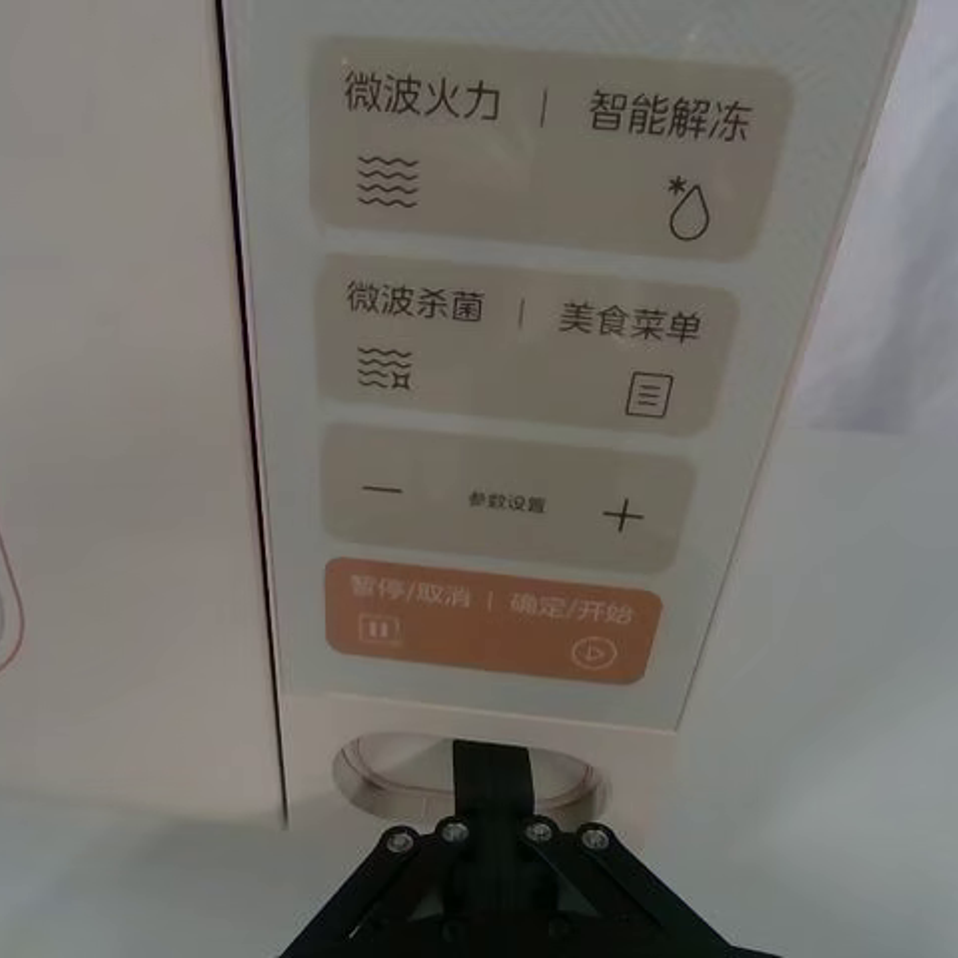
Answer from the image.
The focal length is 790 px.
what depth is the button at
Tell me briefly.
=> Around 6.7 inches.
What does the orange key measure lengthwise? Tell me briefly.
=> Around 2.3 inches long.
